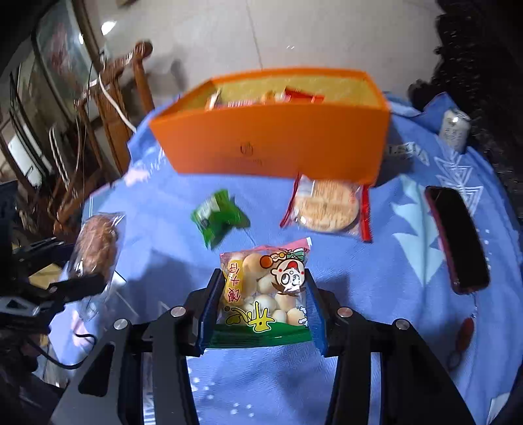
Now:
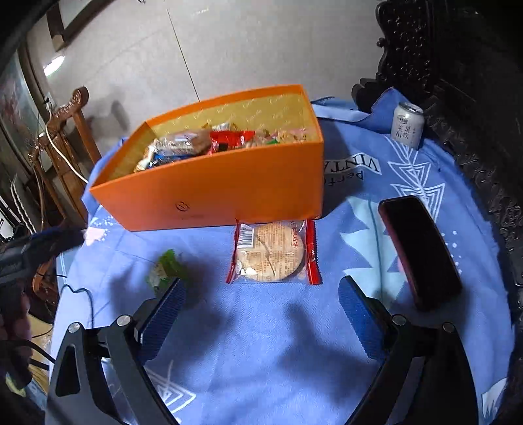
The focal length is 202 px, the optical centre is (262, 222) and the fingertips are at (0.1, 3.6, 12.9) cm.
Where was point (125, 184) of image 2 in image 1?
[189, 121]
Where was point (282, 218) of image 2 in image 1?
[340, 179]
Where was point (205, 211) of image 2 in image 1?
[267, 158]
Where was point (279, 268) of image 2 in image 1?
[335, 219]
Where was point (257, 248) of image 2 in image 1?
[316, 199]
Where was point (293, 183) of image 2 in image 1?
[358, 144]
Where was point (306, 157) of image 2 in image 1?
[373, 123]
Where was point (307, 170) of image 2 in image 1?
[372, 136]
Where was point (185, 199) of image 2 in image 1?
[251, 141]
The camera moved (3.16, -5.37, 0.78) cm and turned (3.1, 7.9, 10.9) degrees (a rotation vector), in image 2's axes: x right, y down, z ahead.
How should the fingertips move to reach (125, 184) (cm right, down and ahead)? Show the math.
Match in image 1: (189, 121)
Lens distortion: too large to triangulate
Depth by eye ≈ 21.3 cm
Right of the camera ≈ -17.8 cm
Down from the camera ≈ -4.9 cm
From the fingertips = (right, down, depth) - fingertips = (-17.8, -4.9, 21.3) - (0.1, 3.6, 12.9) = (-17.9, -8.5, 8.4) cm
Between the fingers? no
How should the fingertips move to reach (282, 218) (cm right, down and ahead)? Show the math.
Match in image 1: (340, 179)
Lens distortion: too large to triangulate
Depth by eye ≈ 25.8 cm
Right of the camera = (x - centre x) × depth / focal length = (282 - 262) × 25.8 / 202 = 2.6 cm
Down from the camera = (y - centre y) × depth / focal length = (218 - 222) × 25.8 / 202 = -0.5 cm
From the fingertips = (right, down, depth) - fingertips = (2.6, -0.5, 25.8) - (0.1, 3.6, 12.9) = (2.5, -4.1, 12.9) cm
Between the fingers? no
